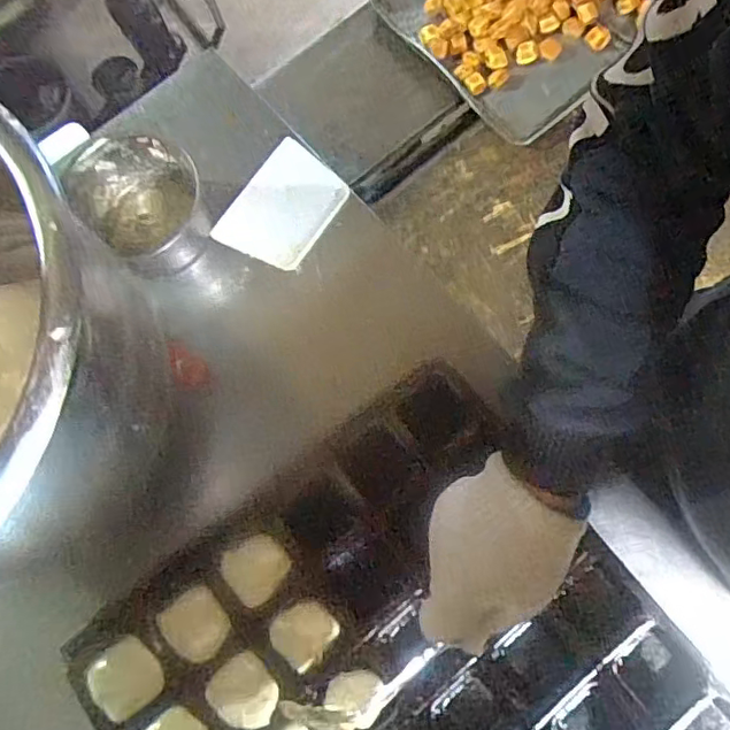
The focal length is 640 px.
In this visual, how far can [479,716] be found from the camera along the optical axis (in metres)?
0.504

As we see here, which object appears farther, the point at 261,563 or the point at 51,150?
the point at 51,150

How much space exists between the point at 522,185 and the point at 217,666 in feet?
3.798

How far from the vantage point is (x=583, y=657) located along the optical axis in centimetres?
50.3

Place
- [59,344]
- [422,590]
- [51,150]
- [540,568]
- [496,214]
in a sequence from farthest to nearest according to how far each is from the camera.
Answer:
[496,214], [51,150], [422,590], [540,568], [59,344]

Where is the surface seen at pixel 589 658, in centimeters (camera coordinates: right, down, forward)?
(17.4, 22.6, 50.2)

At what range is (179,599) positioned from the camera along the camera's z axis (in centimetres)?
53.3

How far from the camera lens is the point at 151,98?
0.678 m

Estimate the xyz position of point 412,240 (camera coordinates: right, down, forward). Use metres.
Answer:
(0.104, -0.270, 1.381)

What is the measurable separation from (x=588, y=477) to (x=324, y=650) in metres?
0.249

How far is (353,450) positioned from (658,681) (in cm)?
29.8

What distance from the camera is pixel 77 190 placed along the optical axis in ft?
2.012

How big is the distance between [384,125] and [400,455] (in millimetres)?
1108

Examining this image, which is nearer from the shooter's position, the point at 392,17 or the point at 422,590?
the point at 422,590

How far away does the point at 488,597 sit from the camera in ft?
1.360

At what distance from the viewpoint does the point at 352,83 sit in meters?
1.466

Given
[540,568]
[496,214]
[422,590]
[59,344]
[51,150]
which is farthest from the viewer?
[496,214]

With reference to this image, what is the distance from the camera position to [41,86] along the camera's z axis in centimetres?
195.9

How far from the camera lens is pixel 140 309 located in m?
0.535

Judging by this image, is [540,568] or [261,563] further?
[261,563]

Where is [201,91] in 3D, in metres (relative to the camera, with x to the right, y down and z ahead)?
(-0.173, -0.291, 0.679)

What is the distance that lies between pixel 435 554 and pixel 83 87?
6.929 ft
